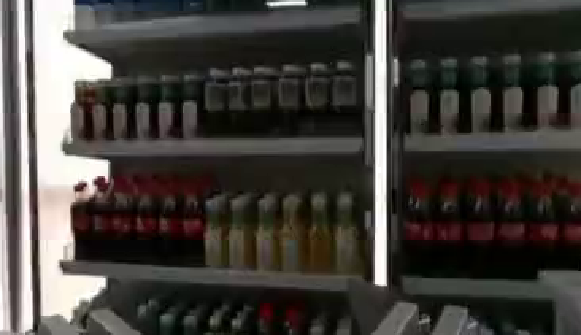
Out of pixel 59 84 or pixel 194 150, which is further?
pixel 59 84

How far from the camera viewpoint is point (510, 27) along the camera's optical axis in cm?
145.0

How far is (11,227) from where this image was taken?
88.57 inches

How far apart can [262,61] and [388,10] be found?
0.578 meters

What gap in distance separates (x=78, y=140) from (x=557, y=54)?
1321 mm

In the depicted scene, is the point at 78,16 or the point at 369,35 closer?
the point at 369,35

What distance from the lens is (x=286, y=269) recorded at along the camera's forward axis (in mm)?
1416

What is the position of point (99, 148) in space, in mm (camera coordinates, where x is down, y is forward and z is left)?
(-57, 1522, 572)

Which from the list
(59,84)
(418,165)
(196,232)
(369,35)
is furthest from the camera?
(59,84)

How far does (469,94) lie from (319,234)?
52.0 cm

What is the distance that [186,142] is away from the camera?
4.846 feet

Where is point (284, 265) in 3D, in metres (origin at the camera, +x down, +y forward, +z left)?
(0.265, 1.418, 0.019)

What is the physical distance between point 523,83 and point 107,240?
1217mm

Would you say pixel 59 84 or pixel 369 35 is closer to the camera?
pixel 369 35

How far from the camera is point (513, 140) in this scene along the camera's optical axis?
133.5cm

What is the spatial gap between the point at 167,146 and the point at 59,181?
3.340 ft

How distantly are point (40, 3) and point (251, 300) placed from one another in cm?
163.0

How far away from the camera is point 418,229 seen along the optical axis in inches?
53.07

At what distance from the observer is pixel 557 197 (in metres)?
1.340

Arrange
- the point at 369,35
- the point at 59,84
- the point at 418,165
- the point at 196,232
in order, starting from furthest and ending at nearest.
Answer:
1. the point at 59,84
2. the point at 418,165
3. the point at 196,232
4. the point at 369,35

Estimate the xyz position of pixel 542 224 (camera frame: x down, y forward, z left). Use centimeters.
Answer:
(13.8, 132.2, -59.8)

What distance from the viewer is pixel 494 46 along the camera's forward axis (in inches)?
61.41

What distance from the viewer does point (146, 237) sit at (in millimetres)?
1504
